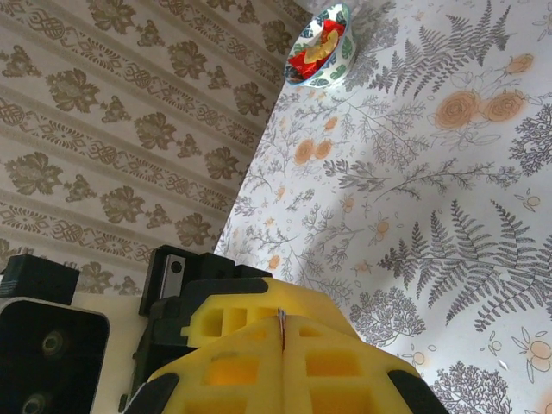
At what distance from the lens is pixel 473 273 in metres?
0.252

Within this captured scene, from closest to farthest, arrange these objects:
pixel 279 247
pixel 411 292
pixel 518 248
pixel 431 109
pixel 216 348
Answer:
pixel 216 348, pixel 518 248, pixel 411 292, pixel 431 109, pixel 279 247

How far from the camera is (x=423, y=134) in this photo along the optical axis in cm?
33.3

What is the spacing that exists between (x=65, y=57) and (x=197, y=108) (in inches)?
8.38

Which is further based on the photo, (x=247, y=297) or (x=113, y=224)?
(x=113, y=224)

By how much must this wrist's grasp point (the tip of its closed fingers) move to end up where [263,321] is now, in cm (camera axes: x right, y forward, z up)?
(-0.5, -0.7, 0.6)

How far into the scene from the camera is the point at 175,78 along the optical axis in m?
0.595

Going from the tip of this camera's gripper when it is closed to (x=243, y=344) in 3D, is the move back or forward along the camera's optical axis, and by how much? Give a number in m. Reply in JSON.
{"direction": "back", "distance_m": 0.018}

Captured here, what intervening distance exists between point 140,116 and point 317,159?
1.074 ft

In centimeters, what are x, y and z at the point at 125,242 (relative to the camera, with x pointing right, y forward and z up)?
(-27.0, 59.3, -6.4)

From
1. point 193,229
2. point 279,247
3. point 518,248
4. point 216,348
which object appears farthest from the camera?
point 193,229

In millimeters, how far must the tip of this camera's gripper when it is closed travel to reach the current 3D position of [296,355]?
24

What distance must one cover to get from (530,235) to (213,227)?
538 millimetres

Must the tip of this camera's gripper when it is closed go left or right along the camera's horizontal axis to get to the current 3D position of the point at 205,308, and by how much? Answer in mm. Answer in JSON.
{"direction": "left", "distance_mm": 30}

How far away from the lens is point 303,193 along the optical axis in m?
0.453

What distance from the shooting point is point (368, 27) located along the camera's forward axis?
0.472 m

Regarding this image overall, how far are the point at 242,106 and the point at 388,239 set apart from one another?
0.452 m

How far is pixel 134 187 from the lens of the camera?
0.586 metres

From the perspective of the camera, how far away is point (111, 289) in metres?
0.592

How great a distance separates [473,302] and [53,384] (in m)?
0.257

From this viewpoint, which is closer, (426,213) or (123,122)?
(426,213)

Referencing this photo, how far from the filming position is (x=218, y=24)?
62.0 centimetres

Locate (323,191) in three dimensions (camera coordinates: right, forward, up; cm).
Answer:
(5.6, 42.2, 1.9)

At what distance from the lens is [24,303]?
0.106 meters

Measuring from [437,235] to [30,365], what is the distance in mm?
281

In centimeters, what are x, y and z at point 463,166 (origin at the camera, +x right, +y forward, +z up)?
(16.0, 28.9, 3.5)

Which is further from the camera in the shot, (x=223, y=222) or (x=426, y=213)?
(x=223, y=222)
